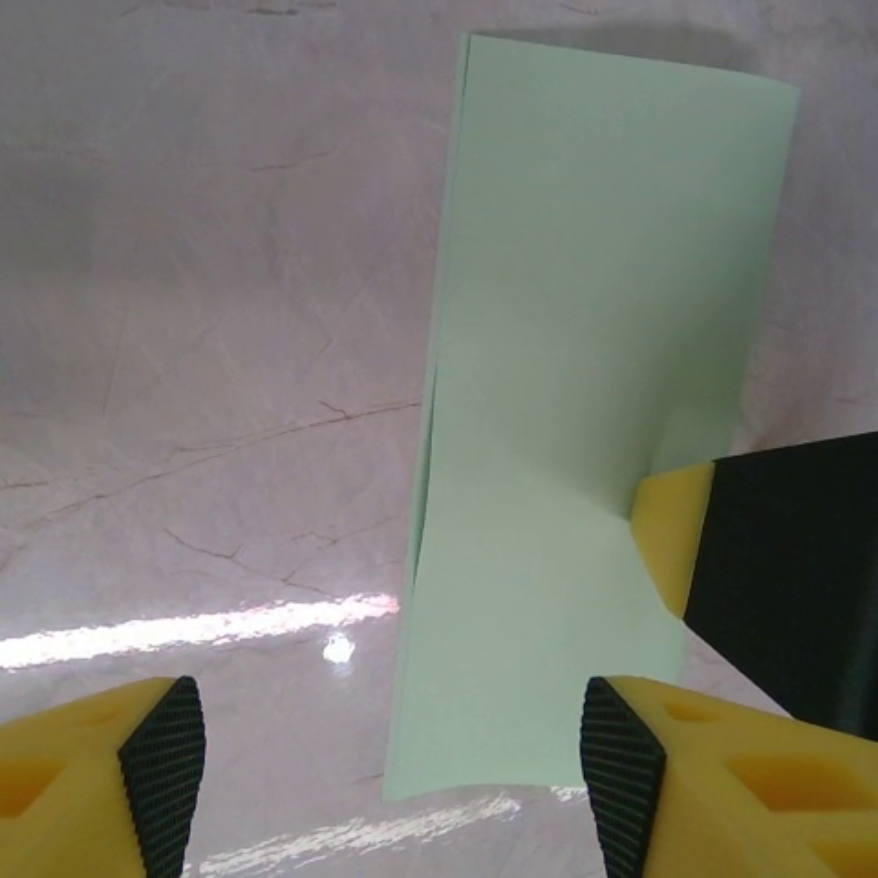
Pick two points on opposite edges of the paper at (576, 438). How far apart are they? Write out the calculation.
True size: about 20.2 cm
Edge pixels: (526, 781), (632, 59)
Apparent size = sqrt((632 - 526)^2 + (781 - 59)^2) = 730 px
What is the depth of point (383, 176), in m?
0.150
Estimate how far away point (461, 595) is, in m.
0.188
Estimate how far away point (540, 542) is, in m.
0.196
